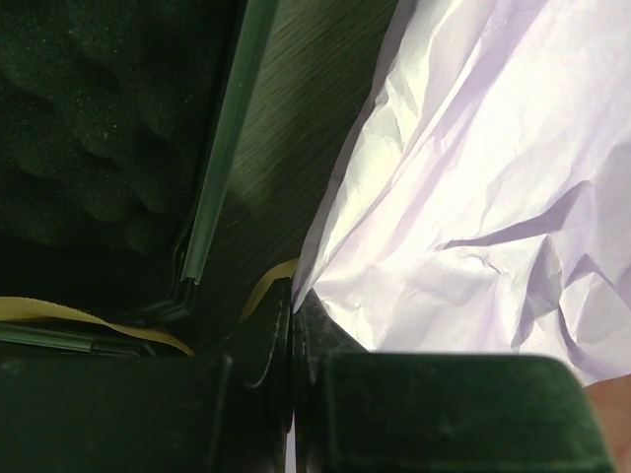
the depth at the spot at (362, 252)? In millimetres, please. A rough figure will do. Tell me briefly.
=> Around 158 millimetres.
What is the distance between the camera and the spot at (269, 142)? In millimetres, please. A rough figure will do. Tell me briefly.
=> It's 181 millimetres away.
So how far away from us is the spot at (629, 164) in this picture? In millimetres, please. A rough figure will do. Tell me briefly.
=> Looks like 188 millimetres.
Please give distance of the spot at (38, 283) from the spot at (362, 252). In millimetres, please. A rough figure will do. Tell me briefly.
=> That's roughly 104 millimetres.
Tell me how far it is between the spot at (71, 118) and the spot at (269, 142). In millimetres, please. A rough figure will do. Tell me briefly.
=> They're about 92 millimetres apart.
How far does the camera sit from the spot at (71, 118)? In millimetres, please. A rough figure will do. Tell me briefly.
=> The spot at (71, 118) sits about 97 millimetres away.
